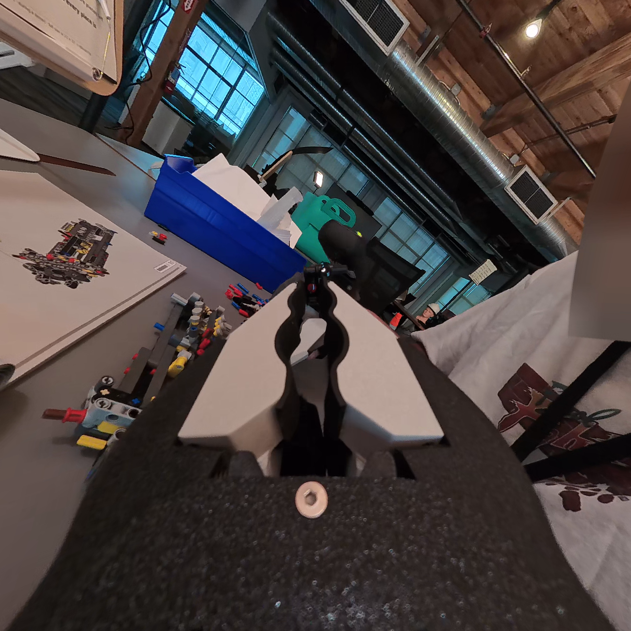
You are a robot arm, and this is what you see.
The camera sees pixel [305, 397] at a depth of 327 millimetres.
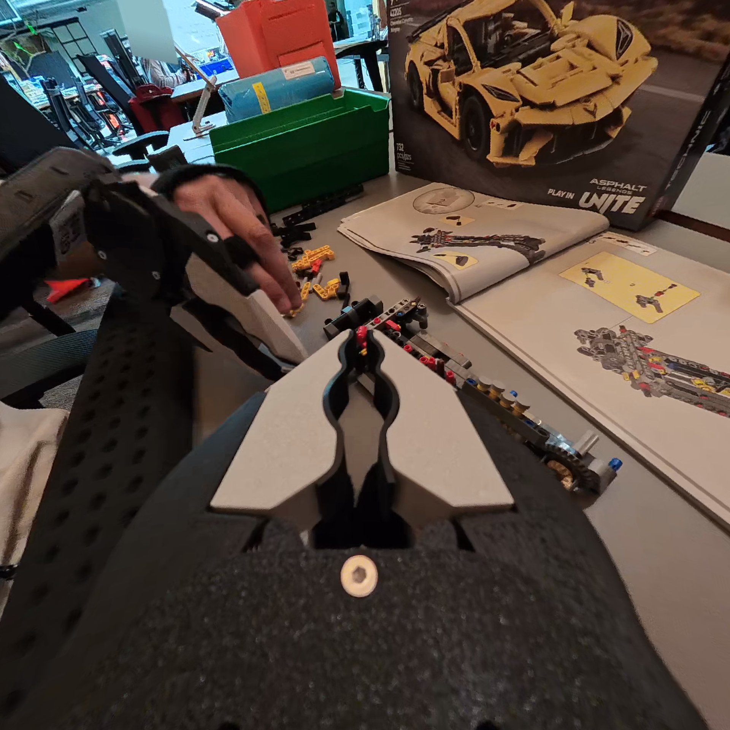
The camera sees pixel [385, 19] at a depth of 3027 millimetres.
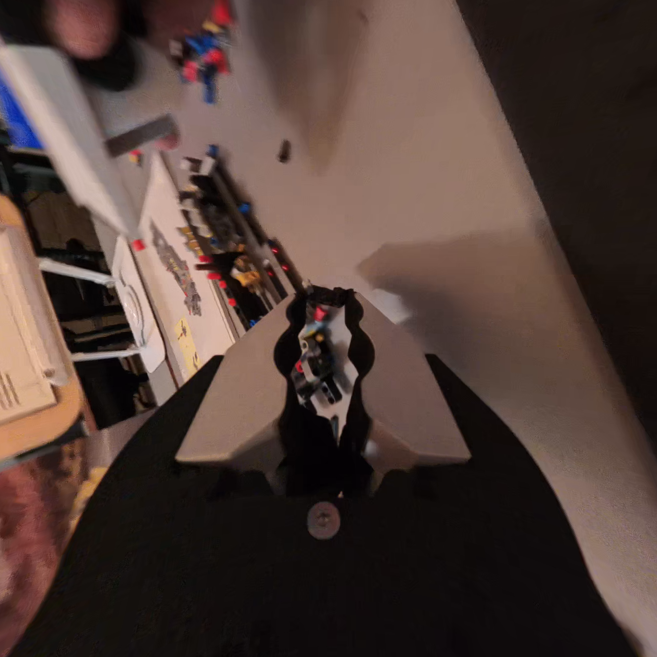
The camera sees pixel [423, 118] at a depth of 121 millimetres.
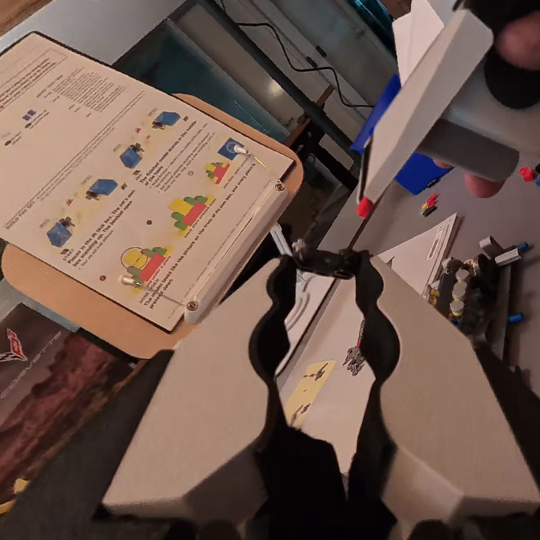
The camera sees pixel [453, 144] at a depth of 168 millimetres.
